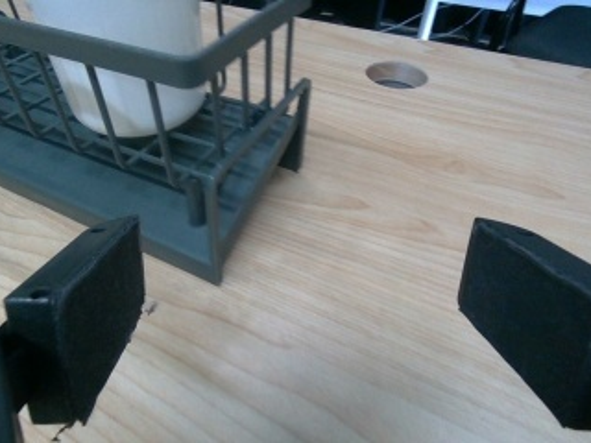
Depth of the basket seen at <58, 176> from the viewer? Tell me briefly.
Close to 0.204 metres.
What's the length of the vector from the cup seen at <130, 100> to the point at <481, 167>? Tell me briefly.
My estimate is 0.205 metres.
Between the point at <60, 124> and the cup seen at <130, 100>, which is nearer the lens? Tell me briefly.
The cup seen at <130, 100> sits closer.
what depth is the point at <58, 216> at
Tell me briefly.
I'd say 0.206 metres.
